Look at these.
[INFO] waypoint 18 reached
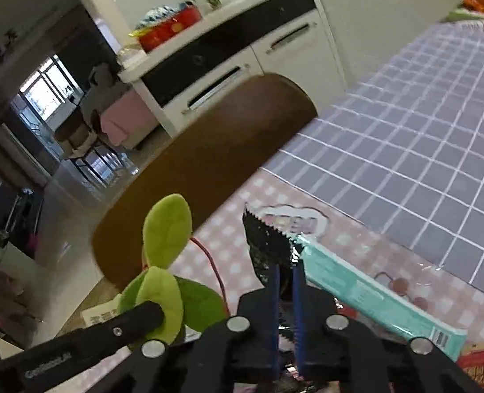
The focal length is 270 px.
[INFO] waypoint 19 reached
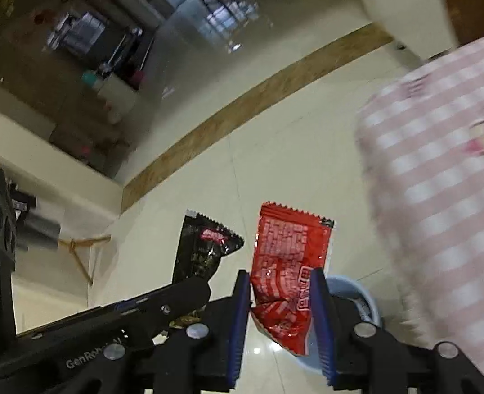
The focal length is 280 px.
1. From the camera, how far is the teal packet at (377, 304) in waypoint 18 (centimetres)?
Roughly 11.6 centimetres
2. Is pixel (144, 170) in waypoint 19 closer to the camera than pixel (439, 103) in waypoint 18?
No
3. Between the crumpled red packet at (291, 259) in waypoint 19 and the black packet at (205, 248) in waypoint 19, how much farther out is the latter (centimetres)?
Roughly 6.5 centimetres
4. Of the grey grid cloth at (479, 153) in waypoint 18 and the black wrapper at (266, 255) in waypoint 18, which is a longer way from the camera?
The grey grid cloth
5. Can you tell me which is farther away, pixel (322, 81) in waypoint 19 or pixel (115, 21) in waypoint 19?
Pixel (115, 21) in waypoint 19
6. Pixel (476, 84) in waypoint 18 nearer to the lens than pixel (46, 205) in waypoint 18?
Yes
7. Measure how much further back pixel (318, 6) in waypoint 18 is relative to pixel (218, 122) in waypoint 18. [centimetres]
Roughly 60.1 centimetres
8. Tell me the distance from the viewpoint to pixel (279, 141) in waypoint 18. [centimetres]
Roughly 43.6 centimetres
